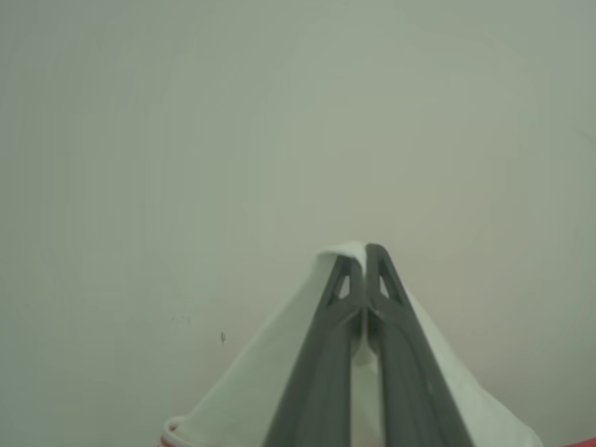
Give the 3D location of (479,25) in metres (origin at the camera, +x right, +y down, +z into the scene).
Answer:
(0.196, -0.217, 0.339)

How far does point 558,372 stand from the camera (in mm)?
416

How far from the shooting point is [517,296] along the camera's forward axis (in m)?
0.381

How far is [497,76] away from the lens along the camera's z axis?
0.338 meters

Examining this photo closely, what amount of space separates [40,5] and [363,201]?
26.4 centimetres

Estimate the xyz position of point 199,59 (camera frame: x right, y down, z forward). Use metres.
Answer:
(-0.071, -0.119, 0.256)

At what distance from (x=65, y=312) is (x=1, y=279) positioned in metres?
0.044

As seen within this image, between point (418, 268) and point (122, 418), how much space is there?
28.1 centimetres

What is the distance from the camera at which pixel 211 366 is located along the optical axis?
292 millimetres

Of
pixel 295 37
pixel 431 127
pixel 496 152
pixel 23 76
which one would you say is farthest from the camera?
pixel 496 152

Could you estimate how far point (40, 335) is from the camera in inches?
10.17

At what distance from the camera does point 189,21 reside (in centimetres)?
25.0

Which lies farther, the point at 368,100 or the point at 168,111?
the point at 368,100

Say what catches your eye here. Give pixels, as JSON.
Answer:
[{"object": "garment", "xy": [251, 390]}]

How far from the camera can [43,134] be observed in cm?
24.2

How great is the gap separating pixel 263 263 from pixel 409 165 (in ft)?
0.545

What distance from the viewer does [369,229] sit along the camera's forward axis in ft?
1.019

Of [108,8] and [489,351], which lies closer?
[108,8]
